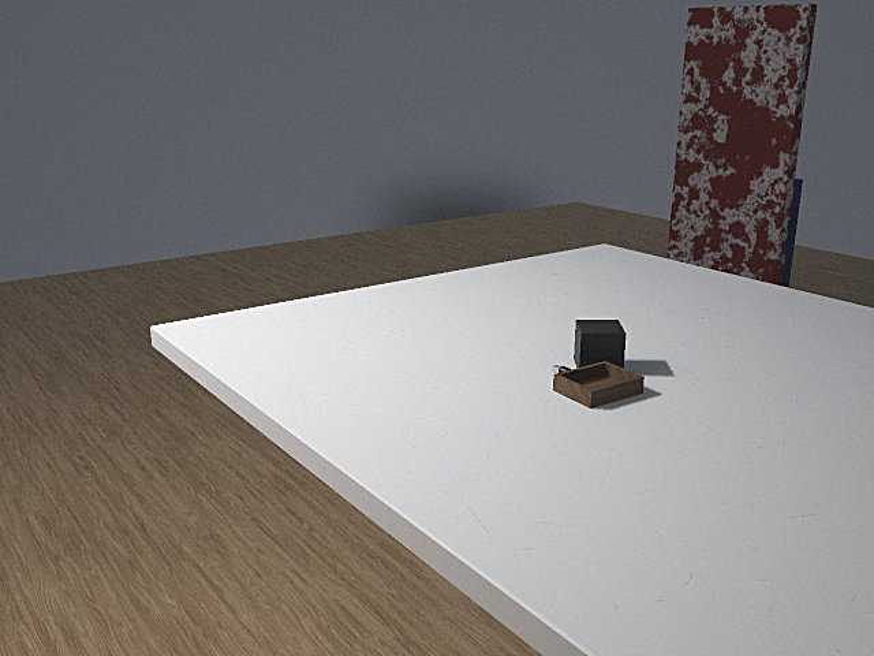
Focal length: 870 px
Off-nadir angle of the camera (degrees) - 72°
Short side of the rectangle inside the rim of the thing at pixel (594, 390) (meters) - 0.051 m
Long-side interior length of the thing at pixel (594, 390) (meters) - 0.068 m
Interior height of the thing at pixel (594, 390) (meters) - 0.015 m
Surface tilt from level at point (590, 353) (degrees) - 90°
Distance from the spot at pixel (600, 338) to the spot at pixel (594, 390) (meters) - 0.098 m
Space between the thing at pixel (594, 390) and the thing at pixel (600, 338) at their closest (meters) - 0.005 m
